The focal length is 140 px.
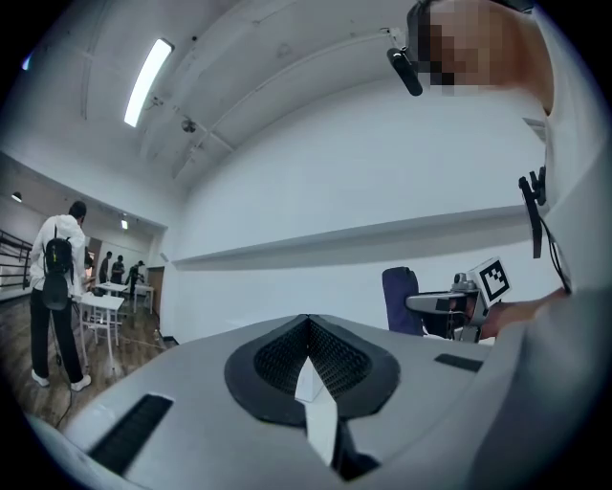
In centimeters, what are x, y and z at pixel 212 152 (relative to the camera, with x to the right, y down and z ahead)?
(-149.2, -146.7, 182.7)

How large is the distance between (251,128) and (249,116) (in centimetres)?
18.5

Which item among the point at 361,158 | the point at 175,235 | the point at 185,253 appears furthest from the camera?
the point at 175,235

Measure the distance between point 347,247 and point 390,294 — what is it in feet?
2.011

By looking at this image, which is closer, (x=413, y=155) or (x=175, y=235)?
(x=413, y=155)

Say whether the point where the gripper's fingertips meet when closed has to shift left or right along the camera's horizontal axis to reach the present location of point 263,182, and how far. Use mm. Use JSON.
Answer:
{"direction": "left", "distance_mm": 388}

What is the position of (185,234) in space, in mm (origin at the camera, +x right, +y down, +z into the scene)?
(-1968, -159, 1931)

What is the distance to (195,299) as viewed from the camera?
1.591 meters

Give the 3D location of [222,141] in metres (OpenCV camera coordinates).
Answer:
(-1.217, -1.500, 1.646)

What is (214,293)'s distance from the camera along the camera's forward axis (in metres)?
1.385

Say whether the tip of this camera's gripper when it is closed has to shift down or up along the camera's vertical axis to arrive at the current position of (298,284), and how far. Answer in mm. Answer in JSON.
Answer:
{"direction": "down", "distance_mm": 212}

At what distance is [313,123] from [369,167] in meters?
0.822

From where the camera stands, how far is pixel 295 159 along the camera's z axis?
1.063 m

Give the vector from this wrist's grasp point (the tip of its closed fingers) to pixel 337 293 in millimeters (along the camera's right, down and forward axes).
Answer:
(168, 228, 690)

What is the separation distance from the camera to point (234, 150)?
5.971 feet

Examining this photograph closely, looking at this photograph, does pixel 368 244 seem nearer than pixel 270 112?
Yes

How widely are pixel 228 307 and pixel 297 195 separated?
119.7 centimetres

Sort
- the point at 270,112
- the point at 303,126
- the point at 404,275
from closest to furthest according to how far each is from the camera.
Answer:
the point at 404,275 < the point at 303,126 < the point at 270,112

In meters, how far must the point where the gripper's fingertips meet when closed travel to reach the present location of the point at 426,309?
0.208

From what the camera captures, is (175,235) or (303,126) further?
(175,235)

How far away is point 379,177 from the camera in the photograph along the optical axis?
690 millimetres

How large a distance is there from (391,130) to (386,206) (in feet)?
1.909

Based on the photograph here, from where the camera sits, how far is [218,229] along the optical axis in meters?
1.359

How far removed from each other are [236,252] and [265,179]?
698mm

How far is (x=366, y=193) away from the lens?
705 millimetres

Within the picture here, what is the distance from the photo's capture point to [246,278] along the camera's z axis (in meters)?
1.190

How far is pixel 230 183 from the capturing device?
1514 mm
